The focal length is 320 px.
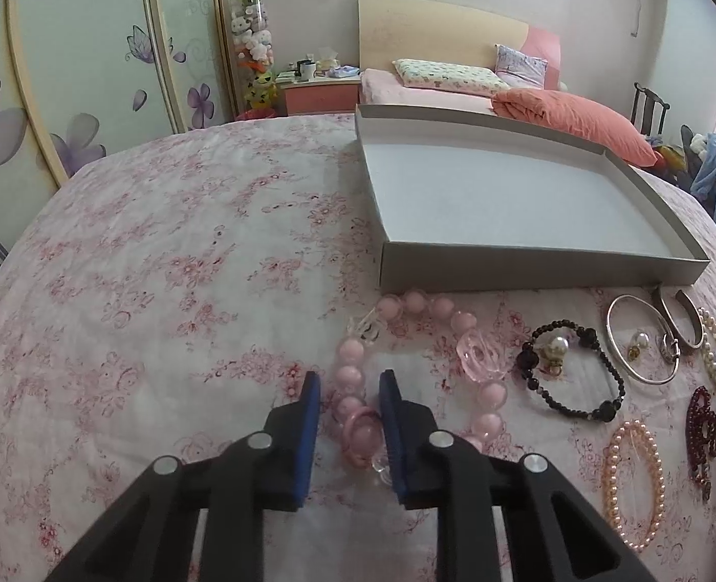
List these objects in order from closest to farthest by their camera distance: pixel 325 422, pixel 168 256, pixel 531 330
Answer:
pixel 325 422 → pixel 531 330 → pixel 168 256

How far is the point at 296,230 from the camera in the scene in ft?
0.632

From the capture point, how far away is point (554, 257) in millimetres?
139

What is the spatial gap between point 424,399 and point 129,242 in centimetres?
22.8

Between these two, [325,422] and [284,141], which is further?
[284,141]

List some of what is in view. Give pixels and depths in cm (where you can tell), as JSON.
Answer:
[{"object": "clear pink charm", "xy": [479, 355]}, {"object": "flower-print cloth", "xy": [172, 277], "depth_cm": 16.8}, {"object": "pink bead bracelet", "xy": [350, 381]}, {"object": "grey box", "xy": [530, 263], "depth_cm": 14.2}]

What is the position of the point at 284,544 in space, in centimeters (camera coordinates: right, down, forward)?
(-2.6, 9.2, 8.4)

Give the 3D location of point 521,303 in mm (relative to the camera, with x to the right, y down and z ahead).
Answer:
(90, 6, 157)

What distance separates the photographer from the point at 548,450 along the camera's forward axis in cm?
10.6

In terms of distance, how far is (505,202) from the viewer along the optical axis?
0.217 m

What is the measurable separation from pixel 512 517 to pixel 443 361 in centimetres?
8.6

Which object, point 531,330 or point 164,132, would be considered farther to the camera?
point 164,132

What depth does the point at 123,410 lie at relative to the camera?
0.368 ft

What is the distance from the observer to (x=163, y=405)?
0.117 metres

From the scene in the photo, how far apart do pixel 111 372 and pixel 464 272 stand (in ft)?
0.625

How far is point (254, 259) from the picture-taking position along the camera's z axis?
0.176 meters

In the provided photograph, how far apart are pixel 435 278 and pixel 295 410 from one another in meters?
0.092

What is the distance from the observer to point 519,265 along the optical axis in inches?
5.67
